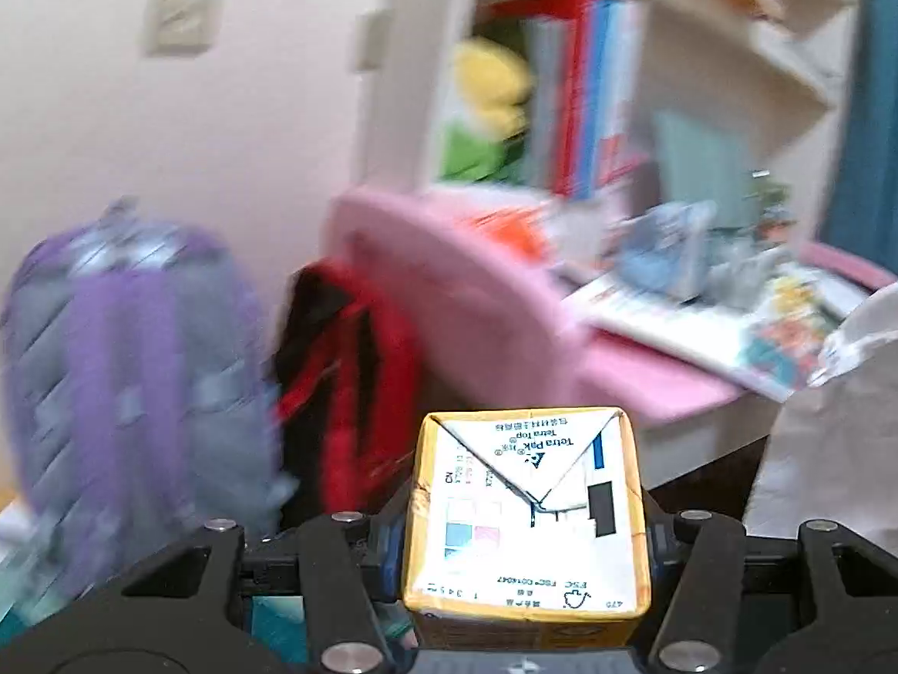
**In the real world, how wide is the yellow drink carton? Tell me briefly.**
Side to side, the width of the yellow drink carton is about 4.4 cm.

